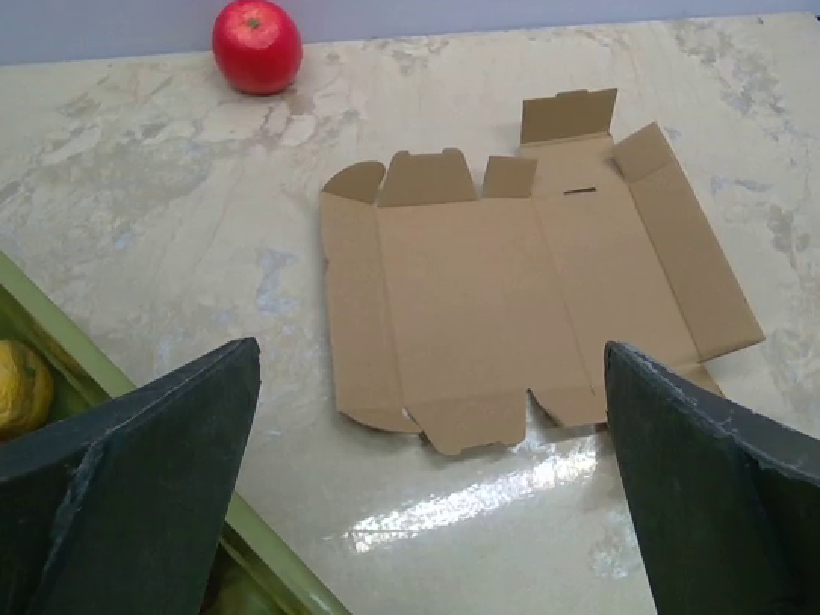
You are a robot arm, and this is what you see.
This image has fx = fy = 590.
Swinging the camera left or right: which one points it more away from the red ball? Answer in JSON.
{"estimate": "right"}
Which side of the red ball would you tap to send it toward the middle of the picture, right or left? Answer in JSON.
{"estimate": "left"}
